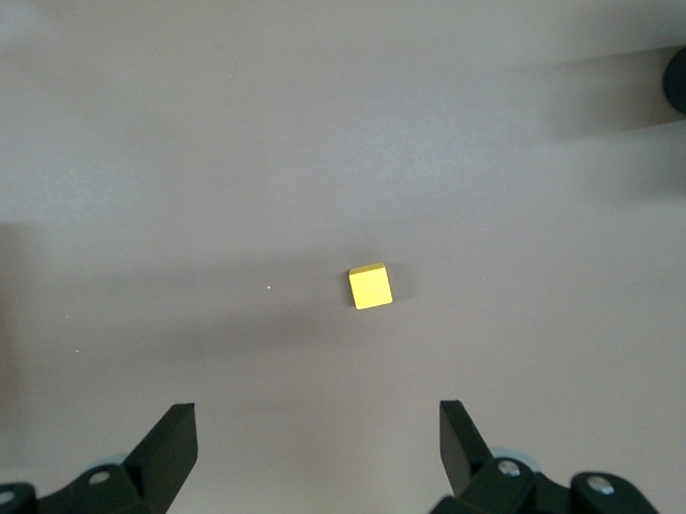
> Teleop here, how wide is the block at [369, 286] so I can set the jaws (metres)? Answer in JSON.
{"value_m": 0.05}
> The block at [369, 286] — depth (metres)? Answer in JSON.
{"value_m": 0.56}
